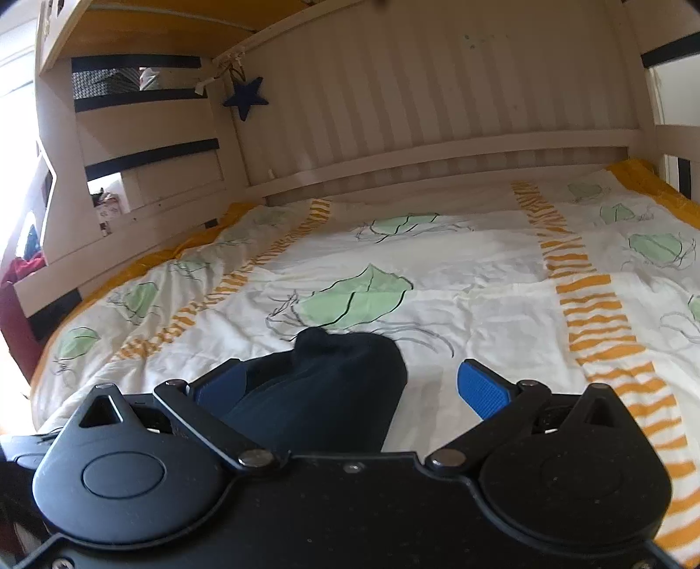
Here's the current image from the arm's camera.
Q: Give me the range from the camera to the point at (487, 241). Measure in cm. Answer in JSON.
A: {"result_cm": 70.4}
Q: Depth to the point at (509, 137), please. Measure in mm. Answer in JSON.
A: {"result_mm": 1076}
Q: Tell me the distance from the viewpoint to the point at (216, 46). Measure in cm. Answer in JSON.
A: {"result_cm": 117.9}
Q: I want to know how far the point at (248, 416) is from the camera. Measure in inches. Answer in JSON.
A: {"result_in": 11.3}
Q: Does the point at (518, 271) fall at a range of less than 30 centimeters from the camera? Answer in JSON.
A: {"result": false}
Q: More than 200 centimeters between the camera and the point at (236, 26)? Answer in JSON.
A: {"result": false}
